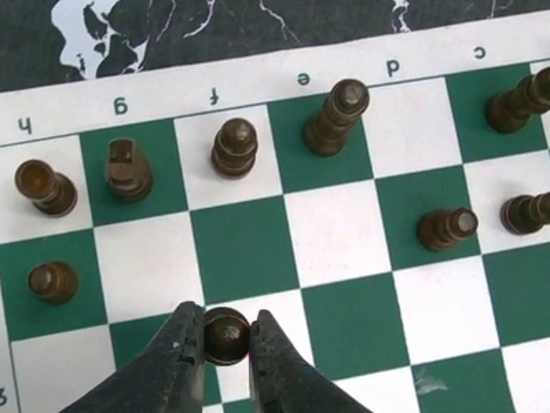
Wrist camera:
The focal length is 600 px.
In the actual world, the point at column 252, row 198 is how far from the point at column 538, row 346? Around 12.6 centimetres
The point at column 336, row 379 is how far from the camera? Around 22.4 centimetres
I'm wondering how far the point at column 484, row 121 is from the point at column 215, row 178. Around 11.2 centimetres
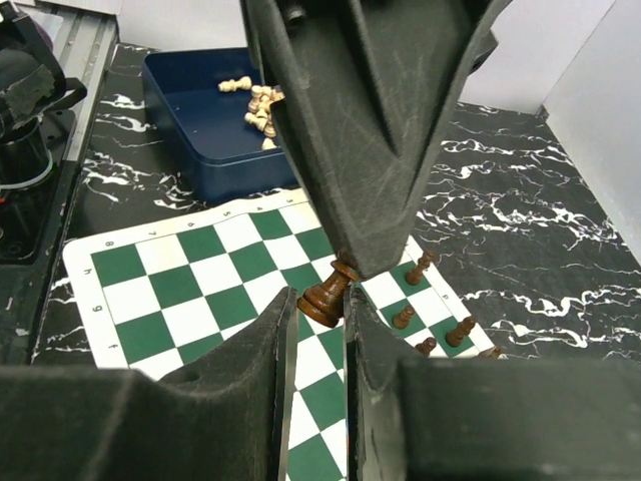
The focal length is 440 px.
In the actual world, the point at column 332, row 407 is how far from the point at column 378, row 72? Around 29.9 centimetres
The point at column 378, row 72 is how far from the camera? Around 11.8 centimetres
I'm wondering how far the point at column 260, row 103 is from the point at column 491, row 343. Around 39.2 centimetres
